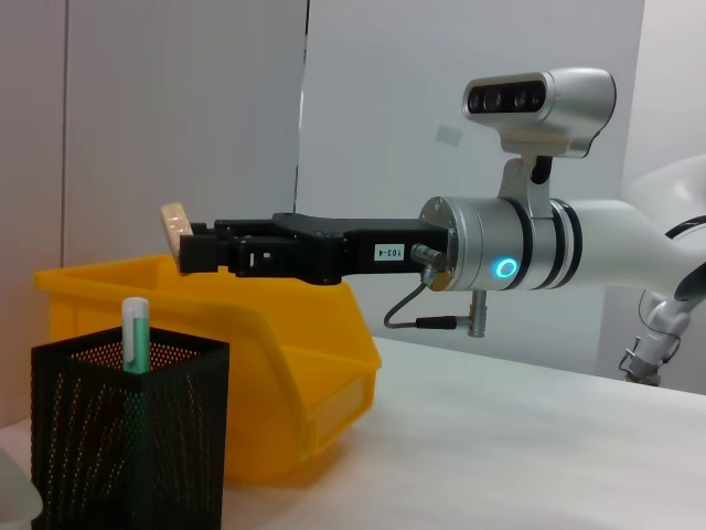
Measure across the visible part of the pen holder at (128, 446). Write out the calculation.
Real size ≈ 9.7 cm
Edge pixels: (32, 428), (225, 428)
Apparent size = 225 - 32 = 193 px
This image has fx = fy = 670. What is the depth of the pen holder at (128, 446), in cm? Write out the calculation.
Distance = focal length · real size / apparent size = 670 · 9.7 / 193 = 33.7 cm
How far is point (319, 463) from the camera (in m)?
0.49
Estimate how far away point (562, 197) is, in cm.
80.5
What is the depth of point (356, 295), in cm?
89.6
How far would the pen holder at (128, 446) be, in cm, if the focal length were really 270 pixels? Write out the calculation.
Distance = focal length · real size / apparent size = 270 · 9.7 / 193 = 13.6 cm
